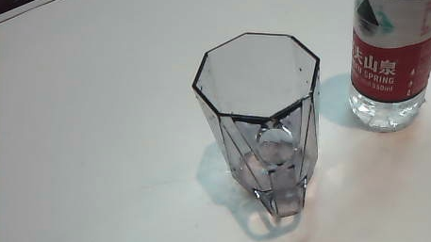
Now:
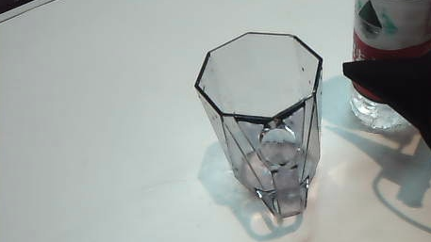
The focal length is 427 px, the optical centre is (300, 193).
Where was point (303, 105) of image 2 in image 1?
[300, 105]
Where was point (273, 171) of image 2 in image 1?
[270, 171]
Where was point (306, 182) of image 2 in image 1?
[304, 181]
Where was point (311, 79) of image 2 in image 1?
[308, 79]
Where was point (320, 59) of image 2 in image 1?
[317, 59]
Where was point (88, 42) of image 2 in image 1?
[87, 43]
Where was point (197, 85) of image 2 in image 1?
[195, 85]
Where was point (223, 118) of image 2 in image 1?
[221, 118]
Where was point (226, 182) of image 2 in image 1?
[225, 182]
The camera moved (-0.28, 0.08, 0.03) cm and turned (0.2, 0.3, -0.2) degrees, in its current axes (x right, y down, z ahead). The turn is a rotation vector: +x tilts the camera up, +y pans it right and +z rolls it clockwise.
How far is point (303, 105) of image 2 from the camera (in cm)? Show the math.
Match in image 1: (300, 105)
Lens distortion: small
With the camera's turn undone = (300, 105) rotated by (-0.2, -0.3, 0.2) degrees = (298, 107)
Parallax in x = 298 - 303 = -5 px, too small to triangulate
Estimated depth ≈ 25.1 cm
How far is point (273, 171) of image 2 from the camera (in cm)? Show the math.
Match in image 1: (270, 171)
Lens distortion: small
With the camera's turn undone = (270, 171) rotated by (-0.2, -0.3, 0.2) degrees = (268, 172)
Parallax in x = 268 - 273 = -5 px, too small to triangulate
Estimated depth ≈ 28.3 cm
